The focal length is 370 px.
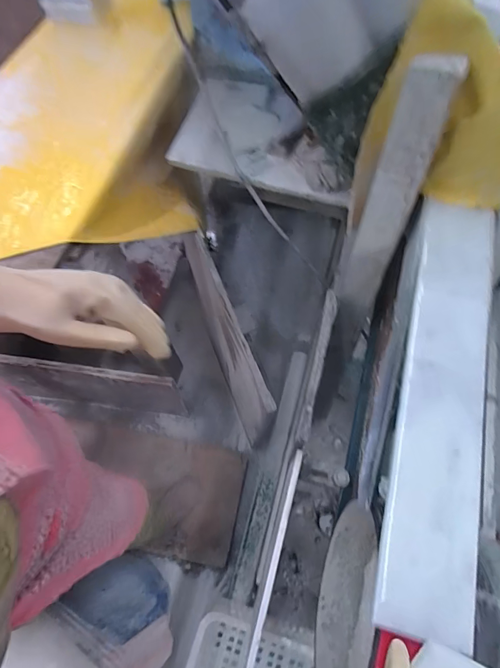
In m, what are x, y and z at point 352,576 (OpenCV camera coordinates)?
(0.177, 0.417, 0.634)

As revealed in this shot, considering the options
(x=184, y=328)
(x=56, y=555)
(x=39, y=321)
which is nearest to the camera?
(x=39, y=321)

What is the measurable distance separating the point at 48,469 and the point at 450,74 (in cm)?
63.5

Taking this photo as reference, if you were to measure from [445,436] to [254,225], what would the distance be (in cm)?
119.9

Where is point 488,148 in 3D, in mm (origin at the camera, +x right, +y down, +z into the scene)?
(338, -262, 520)

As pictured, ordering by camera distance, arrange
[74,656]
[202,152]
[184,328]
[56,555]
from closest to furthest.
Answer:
[56,555]
[74,656]
[202,152]
[184,328]

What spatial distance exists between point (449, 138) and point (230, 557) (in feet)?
3.74

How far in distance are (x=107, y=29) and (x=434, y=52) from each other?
2.148ft

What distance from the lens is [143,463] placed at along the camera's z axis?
3.738ft

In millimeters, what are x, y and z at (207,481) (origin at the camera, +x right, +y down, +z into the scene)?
(-126, 437, 1088)

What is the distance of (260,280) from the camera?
56.24 inches

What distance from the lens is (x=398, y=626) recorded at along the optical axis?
1.206 feet

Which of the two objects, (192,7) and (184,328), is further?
(184,328)

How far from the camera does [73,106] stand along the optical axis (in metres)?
0.67

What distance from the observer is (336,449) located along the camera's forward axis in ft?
3.91

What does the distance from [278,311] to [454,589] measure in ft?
3.39

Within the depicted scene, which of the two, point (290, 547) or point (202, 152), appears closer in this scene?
point (202, 152)

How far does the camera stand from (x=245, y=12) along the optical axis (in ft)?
1.52

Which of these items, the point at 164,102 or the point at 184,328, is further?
the point at 184,328

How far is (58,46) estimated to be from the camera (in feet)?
2.35

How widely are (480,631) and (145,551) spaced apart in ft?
3.01

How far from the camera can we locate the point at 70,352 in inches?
38.01

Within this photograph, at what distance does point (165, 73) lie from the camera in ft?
2.31
